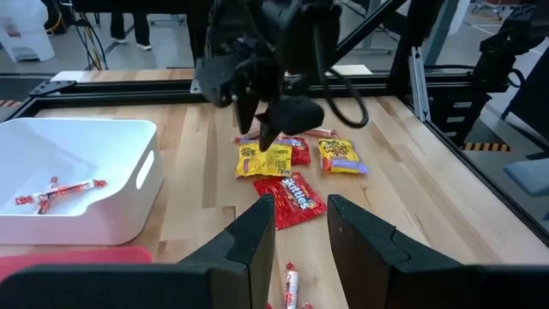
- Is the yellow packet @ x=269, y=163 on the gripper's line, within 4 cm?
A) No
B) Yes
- A
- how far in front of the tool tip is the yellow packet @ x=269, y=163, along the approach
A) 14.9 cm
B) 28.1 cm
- B
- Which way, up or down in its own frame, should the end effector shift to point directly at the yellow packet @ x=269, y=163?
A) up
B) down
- B
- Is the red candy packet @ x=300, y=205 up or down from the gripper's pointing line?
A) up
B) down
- B
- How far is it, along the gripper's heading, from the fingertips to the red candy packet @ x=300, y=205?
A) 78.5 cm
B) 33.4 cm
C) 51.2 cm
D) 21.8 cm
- D
